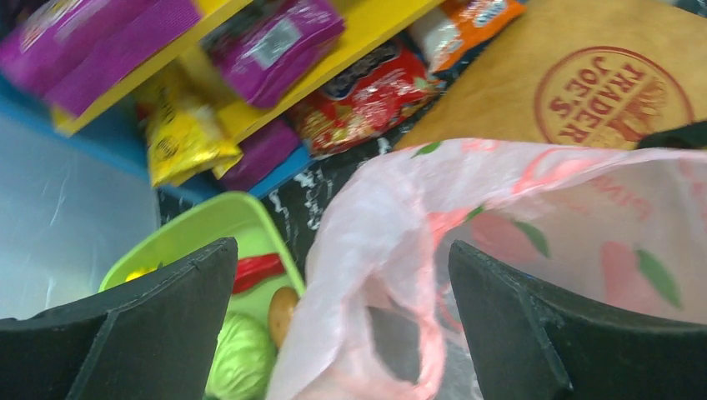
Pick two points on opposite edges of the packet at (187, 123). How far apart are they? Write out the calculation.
Actual size ≈ 8.1 cm
Edges: (147, 151), (211, 108)
Size in pixels = sqrt((211 - 147)^2 + (151 - 108)^2) = 77 px
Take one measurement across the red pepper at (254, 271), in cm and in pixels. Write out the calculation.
Actual size ≈ 3.6 cm
Edges: (248, 257), (259, 282)
Size in pixels = sqrt((259 - 248)^2 + (282 - 257)^2) = 27 px
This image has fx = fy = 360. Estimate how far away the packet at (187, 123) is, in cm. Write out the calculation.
Depth = focal length * actual size / size in pixels = 360 * 8.1 / 77 = 37.9 cm
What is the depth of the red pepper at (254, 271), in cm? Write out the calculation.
Depth = focal length * actual size / size in pixels = 360 * 3.6 / 27 = 48.0 cm
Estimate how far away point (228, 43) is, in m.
0.355
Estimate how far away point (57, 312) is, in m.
0.074
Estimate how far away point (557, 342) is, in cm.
7.3
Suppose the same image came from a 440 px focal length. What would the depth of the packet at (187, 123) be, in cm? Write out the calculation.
Depth = focal length * actual size / size in pixels = 440 * 8.1 / 77 = 46.3 cm
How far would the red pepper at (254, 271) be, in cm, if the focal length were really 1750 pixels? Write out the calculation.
Depth = focal length * actual size / size in pixels = 1750 * 3.6 / 27 = 233.3 cm
